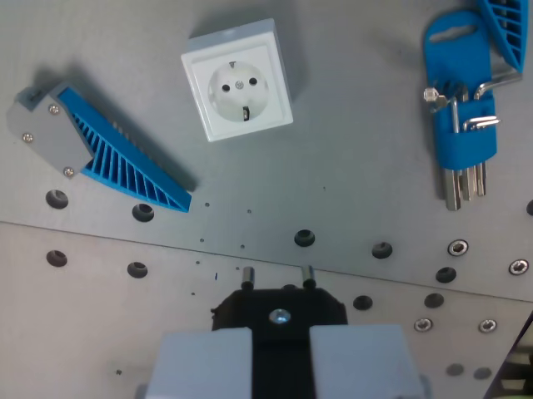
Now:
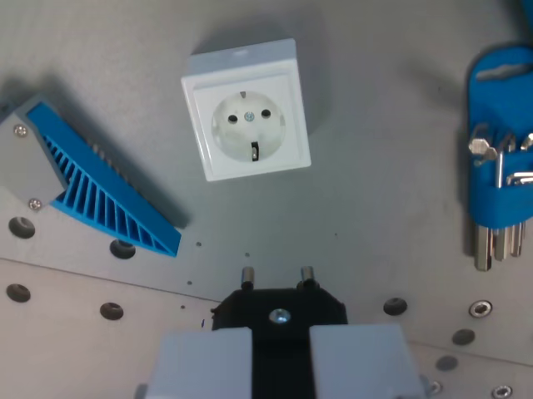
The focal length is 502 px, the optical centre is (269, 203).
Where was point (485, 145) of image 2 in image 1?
[436, 94]
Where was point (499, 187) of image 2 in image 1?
[457, 132]
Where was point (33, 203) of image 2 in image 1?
[67, 171]
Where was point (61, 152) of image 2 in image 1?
[87, 126]
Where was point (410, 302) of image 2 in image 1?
[394, 245]
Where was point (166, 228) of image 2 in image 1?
[179, 191]
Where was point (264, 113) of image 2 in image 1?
[251, 81]
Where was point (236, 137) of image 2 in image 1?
[230, 103]
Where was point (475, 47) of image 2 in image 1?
[426, 14]
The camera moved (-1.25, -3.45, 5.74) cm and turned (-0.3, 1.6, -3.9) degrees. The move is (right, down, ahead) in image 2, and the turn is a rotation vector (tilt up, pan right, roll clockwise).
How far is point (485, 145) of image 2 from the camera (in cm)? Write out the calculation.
Same point in image 1: (436, 94)
Lens distortion: small
Corrected for the turn = (436, 94) rotated by (0.3, -1.6, 3.9) degrees = (428, 103)
Parallax in x = 428 − 485 = -57 px
Pixels from centre = 428 − 269 = 159 px
Depth = (focal length × move right − pixels from centre × move ahead) ÷ parallax = (502 × (-1.25) − 159 × 5.74) ÷ (-57) = (-627.5 − 912.66) ÷ (-57) = -1540.16 ÷ (-57) = 27.0 cm
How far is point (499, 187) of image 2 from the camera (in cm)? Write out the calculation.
Same point in image 1: (457, 132)
Lens distortion: small
Corrected for the turn = (457, 132) rotated by (0.3, -1.6, 3.9) degrees = (446, 142)
Parallax in x = 446 − 499 = -53 px
Pixels from centre = 446 − 269 = 177 px
Depth = (focal length × move right − pixels from centre × move ahead) ÷ parallax = (502 × (-1.25) − 177 × 5.74) ÷ (-53) = (-627.5 − 1015.98) ÷ (-53) = -1643.48 ÷ (-53) = 31.0 cm
